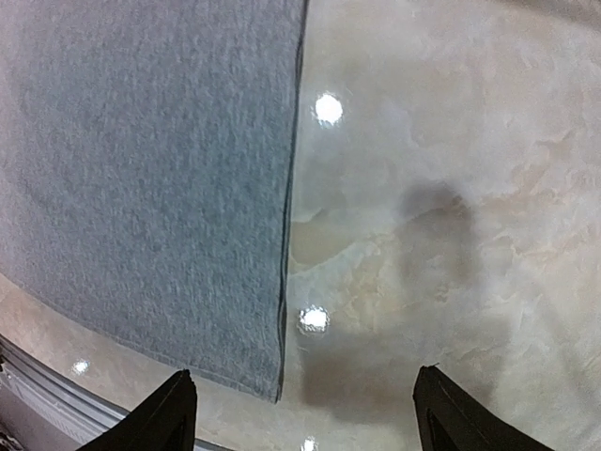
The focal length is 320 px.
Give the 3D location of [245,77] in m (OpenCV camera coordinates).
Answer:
(-0.031, -0.082, 0.165)

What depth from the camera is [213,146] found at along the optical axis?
17.7 centimetres

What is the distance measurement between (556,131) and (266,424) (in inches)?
10.76

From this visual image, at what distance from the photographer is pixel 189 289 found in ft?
0.657

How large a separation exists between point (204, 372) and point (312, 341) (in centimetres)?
9.1

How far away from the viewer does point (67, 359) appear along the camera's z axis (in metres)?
0.264

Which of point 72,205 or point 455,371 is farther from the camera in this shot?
point 72,205

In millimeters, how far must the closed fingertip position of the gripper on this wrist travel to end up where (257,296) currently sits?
99

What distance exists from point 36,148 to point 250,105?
220 millimetres

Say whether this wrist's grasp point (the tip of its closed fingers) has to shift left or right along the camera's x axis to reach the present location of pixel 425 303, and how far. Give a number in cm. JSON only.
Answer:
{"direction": "right", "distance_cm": 6.8}

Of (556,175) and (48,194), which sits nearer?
(556,175)

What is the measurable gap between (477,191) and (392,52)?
0.084 meters

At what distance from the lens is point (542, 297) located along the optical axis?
14.8 cm

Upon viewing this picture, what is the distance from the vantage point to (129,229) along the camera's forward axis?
203 millimetres

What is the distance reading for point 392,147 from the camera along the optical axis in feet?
0.510

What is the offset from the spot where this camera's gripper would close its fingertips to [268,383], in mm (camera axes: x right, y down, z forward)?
(-24, 56, 108)

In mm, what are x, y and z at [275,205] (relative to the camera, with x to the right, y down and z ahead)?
(-14, -11, 175)

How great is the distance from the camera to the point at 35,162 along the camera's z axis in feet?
0.724

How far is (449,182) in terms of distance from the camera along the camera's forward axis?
15.1 centimetres

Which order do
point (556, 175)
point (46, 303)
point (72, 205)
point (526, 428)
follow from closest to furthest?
point (556, 175) < point (526, 428) < point (72, 205) < point (46, 303)

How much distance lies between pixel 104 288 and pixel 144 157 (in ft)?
0.377

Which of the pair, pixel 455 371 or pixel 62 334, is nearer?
pixel 455 371

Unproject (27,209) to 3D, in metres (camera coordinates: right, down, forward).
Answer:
(-0.268, -0.015, 0.235)

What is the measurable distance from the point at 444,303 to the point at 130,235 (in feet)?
0.677

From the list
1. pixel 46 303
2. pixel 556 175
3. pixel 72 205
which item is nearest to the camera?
pixel 556 175

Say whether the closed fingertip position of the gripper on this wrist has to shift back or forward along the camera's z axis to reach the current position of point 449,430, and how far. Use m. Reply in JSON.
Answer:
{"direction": "back", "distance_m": 0.026}

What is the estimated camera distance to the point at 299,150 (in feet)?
0.547
